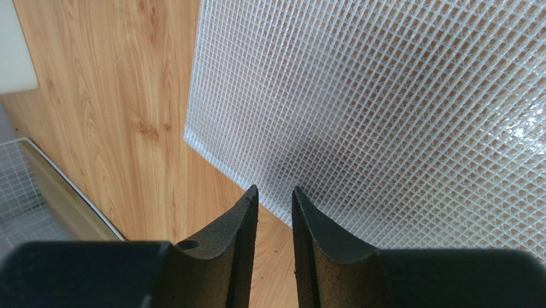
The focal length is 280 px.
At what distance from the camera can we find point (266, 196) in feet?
0.540

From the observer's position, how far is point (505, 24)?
0.078 m

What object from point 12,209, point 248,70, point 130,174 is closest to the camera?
point 248,70

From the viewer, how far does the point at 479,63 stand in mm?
85

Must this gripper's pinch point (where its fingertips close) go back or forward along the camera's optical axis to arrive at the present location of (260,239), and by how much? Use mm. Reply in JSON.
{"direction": "forward", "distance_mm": 39}

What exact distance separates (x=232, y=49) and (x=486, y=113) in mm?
110

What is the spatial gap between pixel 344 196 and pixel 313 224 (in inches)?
1.79

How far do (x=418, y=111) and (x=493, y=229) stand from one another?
0.165ft

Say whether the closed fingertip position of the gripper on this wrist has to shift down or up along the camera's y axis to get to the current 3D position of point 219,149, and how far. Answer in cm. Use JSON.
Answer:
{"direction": "up", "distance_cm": 2.3}

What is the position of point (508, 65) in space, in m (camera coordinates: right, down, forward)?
(0.068, -0.027, 0.081)

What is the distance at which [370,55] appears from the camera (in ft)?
0.335

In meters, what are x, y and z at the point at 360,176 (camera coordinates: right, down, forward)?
(0.037, 0.009, 0.123)

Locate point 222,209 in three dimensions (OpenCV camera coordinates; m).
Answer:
(-0.040, 0.038, 0.201)

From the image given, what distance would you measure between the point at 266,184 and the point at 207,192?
63 mm

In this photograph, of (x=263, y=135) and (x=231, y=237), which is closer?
(x=231, y=237)

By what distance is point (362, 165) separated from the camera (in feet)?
0.396

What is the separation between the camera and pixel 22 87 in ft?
1.039

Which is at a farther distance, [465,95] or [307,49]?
[307,49]

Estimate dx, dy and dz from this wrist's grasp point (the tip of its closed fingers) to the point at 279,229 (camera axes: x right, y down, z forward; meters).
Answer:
(0.002, 0.027, 0.023)

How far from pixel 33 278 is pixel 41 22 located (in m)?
0.329

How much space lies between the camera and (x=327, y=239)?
78mm

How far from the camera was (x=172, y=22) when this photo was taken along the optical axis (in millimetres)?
157

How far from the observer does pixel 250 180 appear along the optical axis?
168 millimetres

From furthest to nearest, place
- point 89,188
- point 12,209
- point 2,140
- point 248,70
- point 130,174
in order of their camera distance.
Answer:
point 12,209 → point 2,140 → point 89,188 → point 130,174 → point 248,70

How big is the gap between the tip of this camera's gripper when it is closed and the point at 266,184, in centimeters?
1.3

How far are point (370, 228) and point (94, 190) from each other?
365mm

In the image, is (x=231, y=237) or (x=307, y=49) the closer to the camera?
(x=231, y=237)
